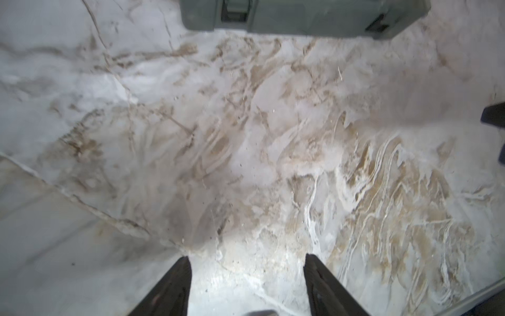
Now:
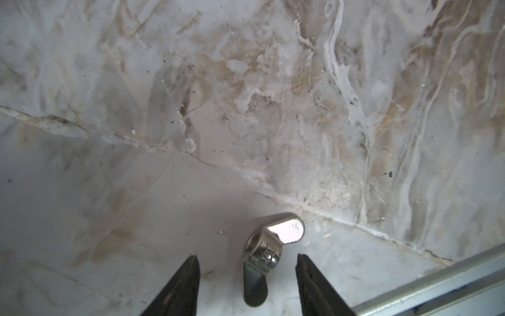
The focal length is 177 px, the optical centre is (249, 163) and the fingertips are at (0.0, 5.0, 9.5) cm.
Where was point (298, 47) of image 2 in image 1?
[291, 206]
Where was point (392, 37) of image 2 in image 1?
[337, 211]
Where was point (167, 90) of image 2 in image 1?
[212, 217]
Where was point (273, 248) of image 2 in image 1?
out of view
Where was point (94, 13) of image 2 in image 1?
[179, 161]
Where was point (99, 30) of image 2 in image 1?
[180, 172]
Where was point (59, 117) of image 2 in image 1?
[132, 221]
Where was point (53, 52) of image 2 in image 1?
[144, 178]
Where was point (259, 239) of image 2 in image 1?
out of view
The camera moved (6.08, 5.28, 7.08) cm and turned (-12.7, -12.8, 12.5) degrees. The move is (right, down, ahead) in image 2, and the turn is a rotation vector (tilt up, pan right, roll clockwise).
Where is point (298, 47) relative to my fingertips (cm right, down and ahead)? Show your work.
In image 1: (291, 206)
Lens distortion: small, but non-square pixels can throw off triangulation
Estimated depth ≈ 10.8 cm
Right of the camera ≈ 3.0 cm
Down from the camera ≈ -6.6 cm
From the fingertips = (right, down, depth) - fingertips = (3.0, -6.6, 10.8) - (0.0, 5.0, 9.5) = (3.0, -11.6, 1.3) cm
Would the fingertips close on that exact spot? no
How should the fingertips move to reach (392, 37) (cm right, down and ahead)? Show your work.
In image 1: (337, 211)
Lens distortion: small, but non-square pixels can throw off triangulation
Estimated depth ≈ 11.0 cm
Right of the camera ≈ 8.9 cm
Down from the camera ≈ -7.4 cm
From the fingertips = (right, down, depth) - fingertips = (8.9, -7.4, 11.0) - (0.0, 5.0, 9.5) = (8.9, -12.4, 1.5) cm
Would the fingertips close on that exact spot? no
